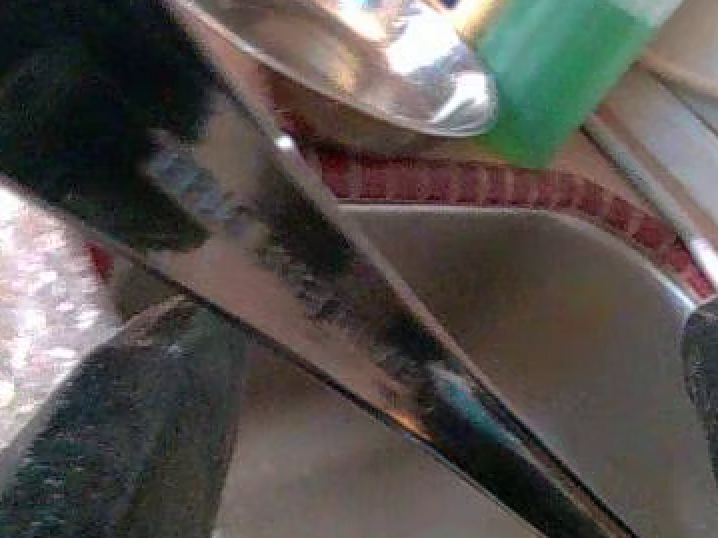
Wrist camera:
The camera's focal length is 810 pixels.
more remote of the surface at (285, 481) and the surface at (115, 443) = surface at (285, 481)
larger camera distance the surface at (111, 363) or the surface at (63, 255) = surface at (63, 255)
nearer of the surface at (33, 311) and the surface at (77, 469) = surface at (77, 469)
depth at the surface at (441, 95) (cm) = 33.7
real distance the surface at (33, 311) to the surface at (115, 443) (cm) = 7.3
